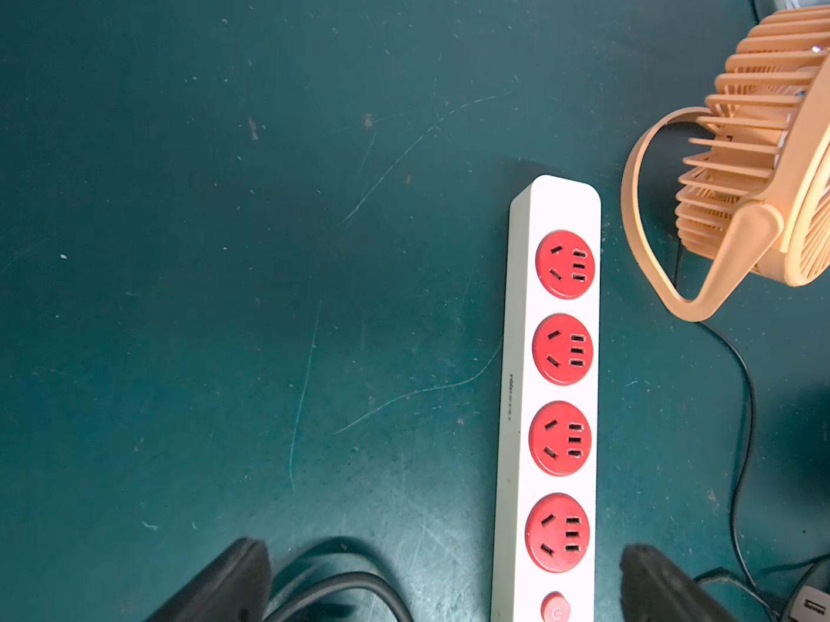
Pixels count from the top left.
**The arm nudges the orange desk fan directly toward the power strip. In which image direction does the orange desk fan move, right or left?**
left

**Does nudging the orange desk fan toward the left edge of the picture mean closing in on the power strip sideways?**
yes

